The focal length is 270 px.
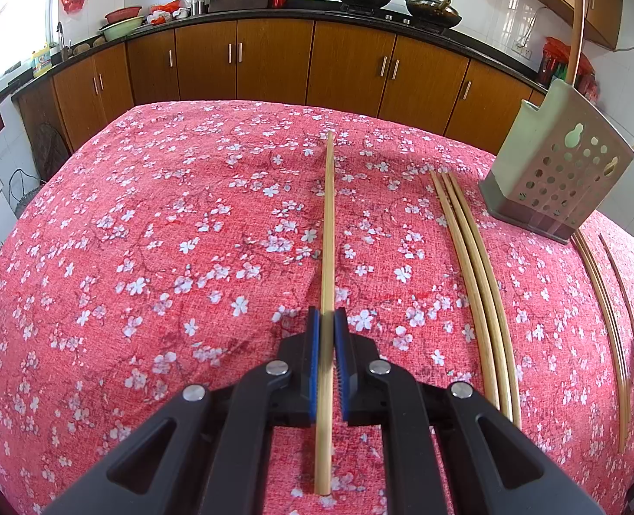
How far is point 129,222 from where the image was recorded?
15.0 centimetres

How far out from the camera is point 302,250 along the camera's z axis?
152 millimetres

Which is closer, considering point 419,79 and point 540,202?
point 540,202

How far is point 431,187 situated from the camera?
21.1cm

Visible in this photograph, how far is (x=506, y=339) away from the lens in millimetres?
124

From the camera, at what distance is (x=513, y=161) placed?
17.3 centimetres

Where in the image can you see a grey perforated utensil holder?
(554, 173)

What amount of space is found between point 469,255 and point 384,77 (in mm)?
1230

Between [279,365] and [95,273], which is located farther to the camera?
[95,273]

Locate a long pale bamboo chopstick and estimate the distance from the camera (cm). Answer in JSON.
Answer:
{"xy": [328, 238], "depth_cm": 15.5}

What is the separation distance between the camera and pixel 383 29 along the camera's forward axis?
0.84 m

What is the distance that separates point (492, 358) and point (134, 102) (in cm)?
196.4

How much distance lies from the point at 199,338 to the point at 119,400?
56 millimetres

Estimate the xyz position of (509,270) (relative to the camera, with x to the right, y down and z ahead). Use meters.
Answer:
(0.145, 0.010, 0.163)

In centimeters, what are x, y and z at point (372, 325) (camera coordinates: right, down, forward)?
(2.8, 3.5, 13.0)

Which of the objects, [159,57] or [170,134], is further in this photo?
[159,57]

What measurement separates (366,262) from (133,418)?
5.90 inches

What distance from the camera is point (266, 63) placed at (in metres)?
1.03

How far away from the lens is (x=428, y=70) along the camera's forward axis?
95.1cm
